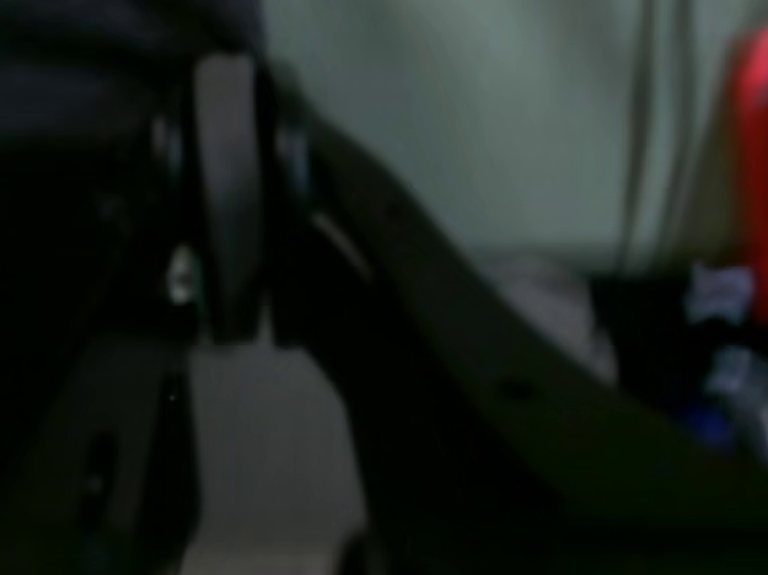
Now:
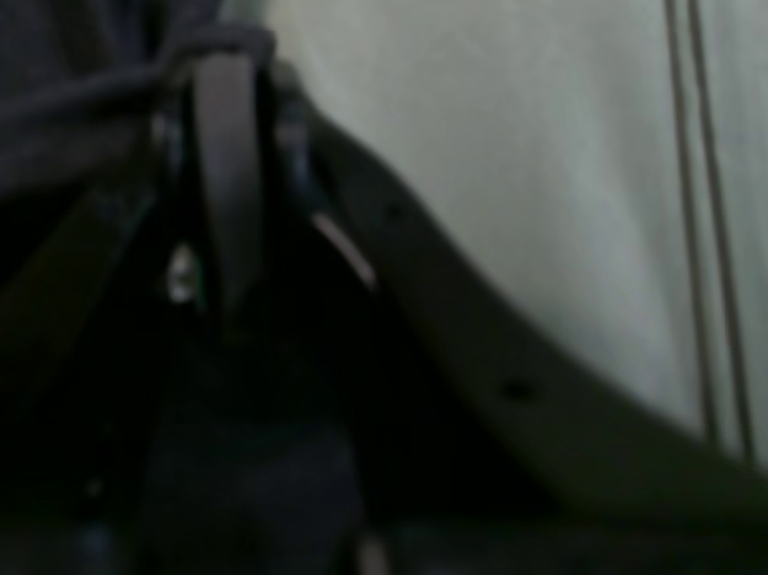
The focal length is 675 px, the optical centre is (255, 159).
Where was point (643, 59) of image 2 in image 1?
out of view
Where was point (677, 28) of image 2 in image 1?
out of view
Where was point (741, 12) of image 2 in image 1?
out of view
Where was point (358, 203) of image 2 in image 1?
on the gripper
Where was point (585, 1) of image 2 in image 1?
out of view
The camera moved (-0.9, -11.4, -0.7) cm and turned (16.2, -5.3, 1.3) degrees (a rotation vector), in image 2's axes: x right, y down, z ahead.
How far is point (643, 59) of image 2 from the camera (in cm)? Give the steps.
In image 1: out of view, so can't triangulate
Depth ≈ 19.7 cm
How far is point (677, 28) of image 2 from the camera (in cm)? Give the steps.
In image 1: out of view, so can't triangulate
Depth ≈ 19.8 cm
